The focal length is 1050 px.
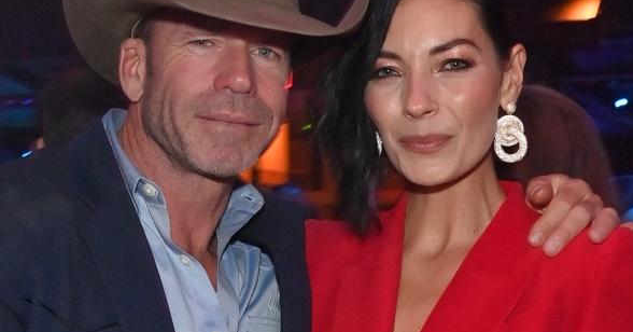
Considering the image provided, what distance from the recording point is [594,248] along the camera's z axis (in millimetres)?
1649

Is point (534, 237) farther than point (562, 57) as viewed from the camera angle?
No

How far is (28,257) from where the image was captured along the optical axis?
1.47 meters

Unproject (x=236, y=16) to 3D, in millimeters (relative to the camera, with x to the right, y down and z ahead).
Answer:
(-129, -240, 1685)

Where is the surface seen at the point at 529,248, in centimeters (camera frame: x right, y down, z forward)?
(35, 14, 173)

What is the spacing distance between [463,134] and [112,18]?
2.15ft

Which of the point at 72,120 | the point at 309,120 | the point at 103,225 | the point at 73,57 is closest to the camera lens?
the point at 103,225

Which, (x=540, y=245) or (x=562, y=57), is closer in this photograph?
(x=540, y=245)

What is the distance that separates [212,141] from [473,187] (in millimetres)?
492

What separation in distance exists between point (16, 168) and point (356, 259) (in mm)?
655

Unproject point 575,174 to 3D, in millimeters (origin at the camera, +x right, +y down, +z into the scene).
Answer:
(651, 21, 2658)

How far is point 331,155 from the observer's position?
6.94ft

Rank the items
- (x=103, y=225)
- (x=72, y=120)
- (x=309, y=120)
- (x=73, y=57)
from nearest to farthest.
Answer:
1. (x=103, y=225)
2. (x=309, y=120)
3. (x=72, y=120)
4. (x=73, y=57)

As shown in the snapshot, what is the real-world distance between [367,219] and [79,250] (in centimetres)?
64

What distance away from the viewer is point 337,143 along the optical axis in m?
2.09

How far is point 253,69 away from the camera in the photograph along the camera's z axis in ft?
5.93

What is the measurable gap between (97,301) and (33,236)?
5.2 inches

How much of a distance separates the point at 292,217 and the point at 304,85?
443cm

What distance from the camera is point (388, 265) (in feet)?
6.11

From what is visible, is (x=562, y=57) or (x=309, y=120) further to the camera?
(x=562, y=57)

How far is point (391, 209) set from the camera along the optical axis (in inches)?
81.2

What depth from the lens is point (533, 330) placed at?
1.62 meters

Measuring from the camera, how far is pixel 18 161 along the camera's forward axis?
65.1 inches
